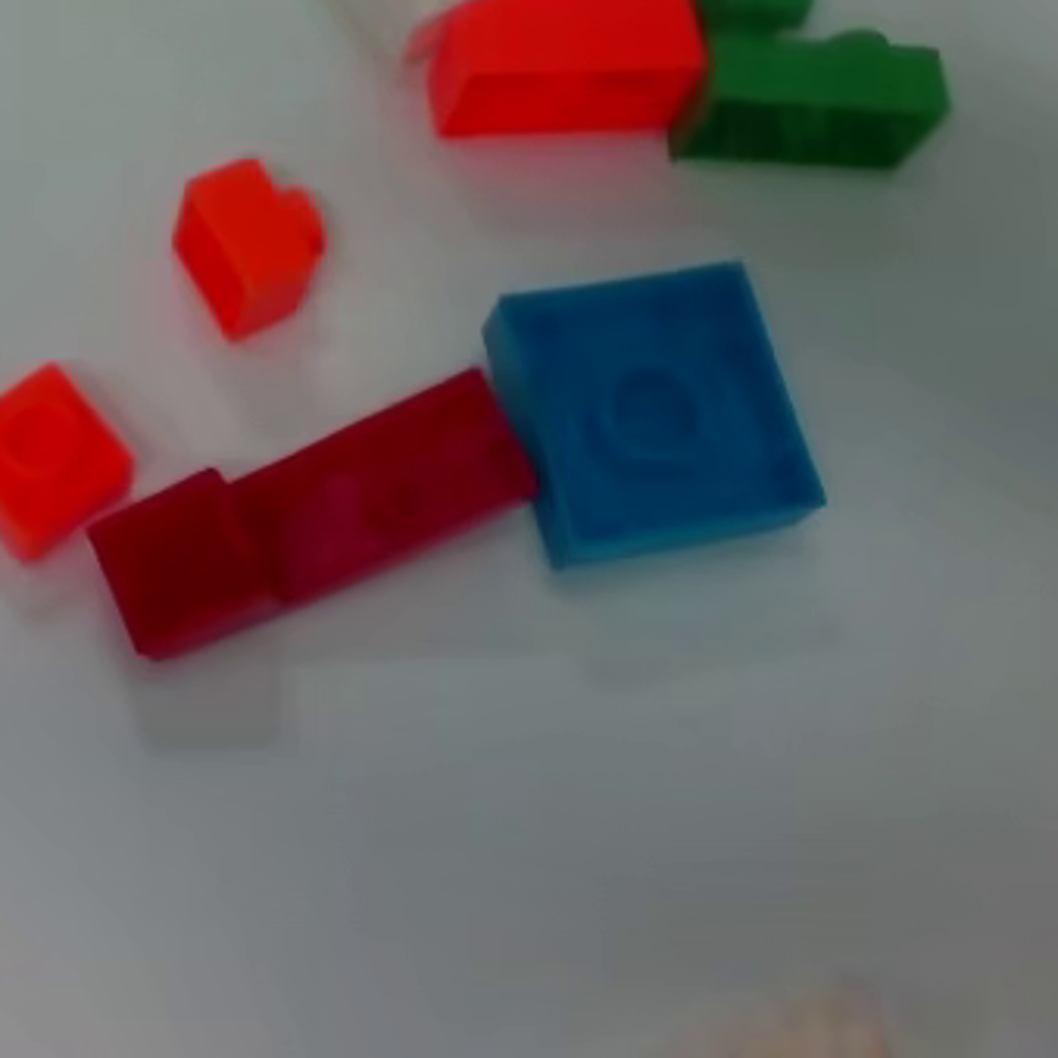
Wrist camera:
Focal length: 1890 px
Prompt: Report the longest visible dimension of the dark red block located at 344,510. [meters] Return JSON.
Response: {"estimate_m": 0.032}

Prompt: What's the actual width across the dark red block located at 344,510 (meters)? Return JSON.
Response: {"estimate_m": 0.016}

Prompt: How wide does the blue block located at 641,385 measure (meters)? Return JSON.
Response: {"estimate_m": 0.033}

